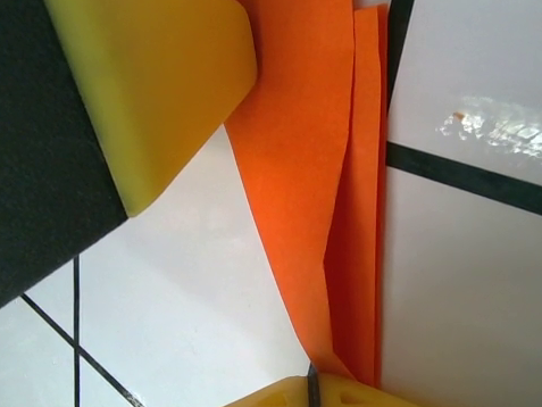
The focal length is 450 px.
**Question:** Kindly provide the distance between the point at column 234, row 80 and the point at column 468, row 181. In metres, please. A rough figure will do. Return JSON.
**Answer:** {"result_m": 0.04}

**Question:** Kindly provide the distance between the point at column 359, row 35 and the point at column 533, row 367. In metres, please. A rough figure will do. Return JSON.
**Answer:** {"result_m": 0.06}

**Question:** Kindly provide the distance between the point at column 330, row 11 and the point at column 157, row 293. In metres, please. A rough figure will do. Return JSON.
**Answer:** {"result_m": 0.09}

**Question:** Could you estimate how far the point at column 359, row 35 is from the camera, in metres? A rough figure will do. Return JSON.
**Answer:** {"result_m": 0.07}

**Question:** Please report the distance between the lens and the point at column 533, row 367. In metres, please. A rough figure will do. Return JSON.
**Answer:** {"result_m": 0.06}

